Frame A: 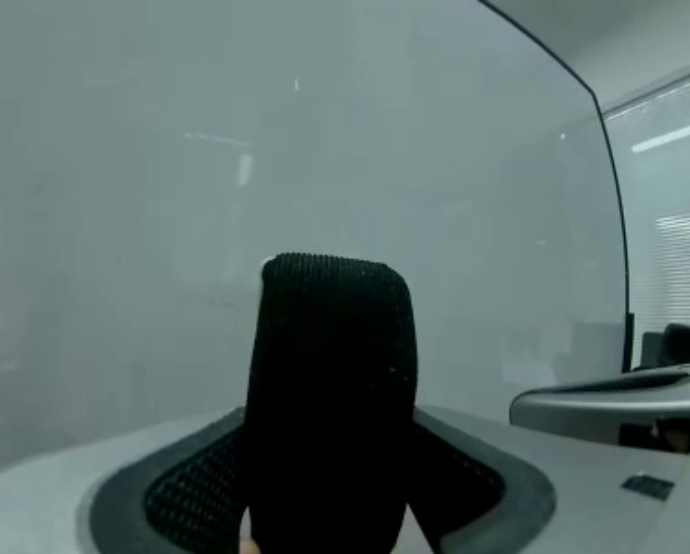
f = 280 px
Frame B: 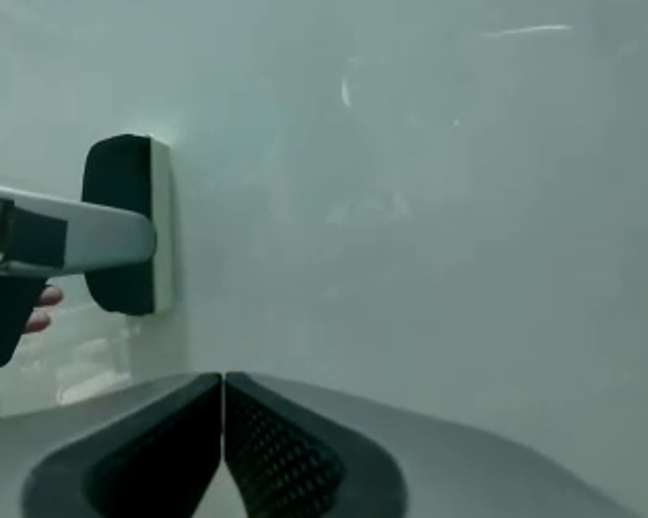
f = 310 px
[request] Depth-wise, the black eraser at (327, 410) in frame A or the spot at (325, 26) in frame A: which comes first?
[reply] The black eraser at (327, 410) in frame A.
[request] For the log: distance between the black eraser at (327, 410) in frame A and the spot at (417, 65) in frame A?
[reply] ~35.5 centimeters.
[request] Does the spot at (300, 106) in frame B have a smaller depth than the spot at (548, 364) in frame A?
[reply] Yes.
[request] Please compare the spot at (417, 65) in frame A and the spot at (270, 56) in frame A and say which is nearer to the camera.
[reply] The spot at (270, 56) in frame A.
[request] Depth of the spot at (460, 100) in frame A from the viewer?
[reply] ~29.2 centimeters.
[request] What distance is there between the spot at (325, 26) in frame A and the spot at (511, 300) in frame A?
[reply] ~36.8 centimeters.
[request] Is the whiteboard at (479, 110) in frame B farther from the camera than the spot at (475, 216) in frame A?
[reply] No.
